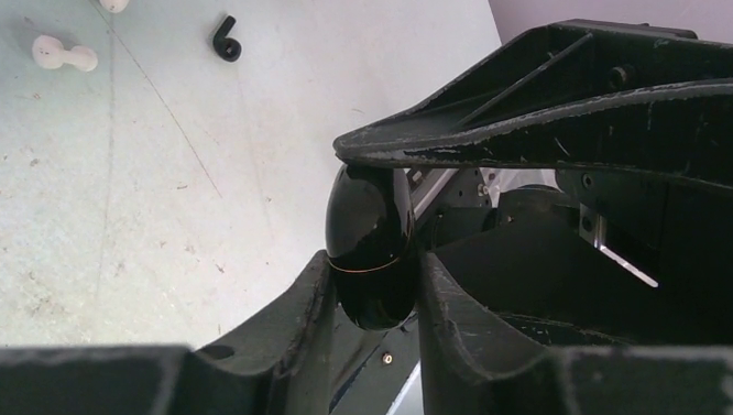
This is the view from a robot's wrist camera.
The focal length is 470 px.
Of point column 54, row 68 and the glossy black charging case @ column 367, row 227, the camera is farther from point column 54, row 68.
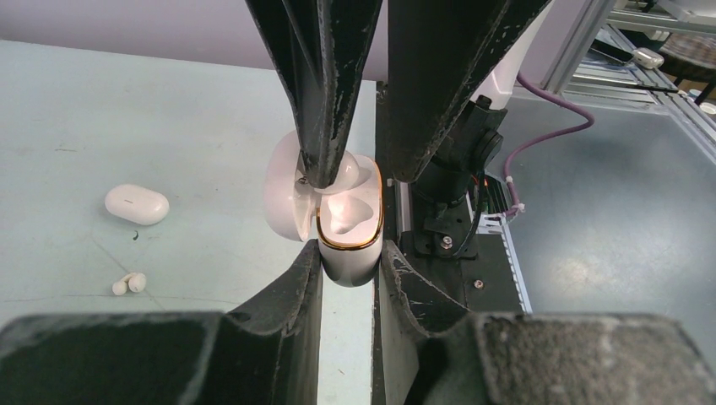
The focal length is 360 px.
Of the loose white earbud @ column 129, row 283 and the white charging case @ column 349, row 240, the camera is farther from the loose white earbud.
